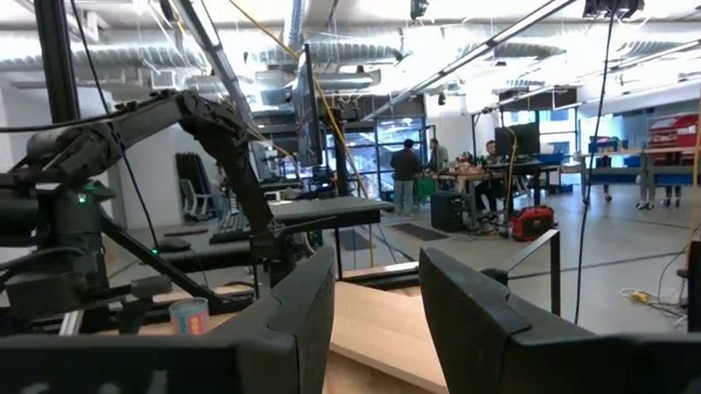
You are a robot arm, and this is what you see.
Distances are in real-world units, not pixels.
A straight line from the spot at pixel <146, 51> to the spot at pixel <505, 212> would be 5.01 metres long.
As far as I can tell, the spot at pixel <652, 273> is 3.11 metres from the camera.
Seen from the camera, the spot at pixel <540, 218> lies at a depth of 4.47 metres.
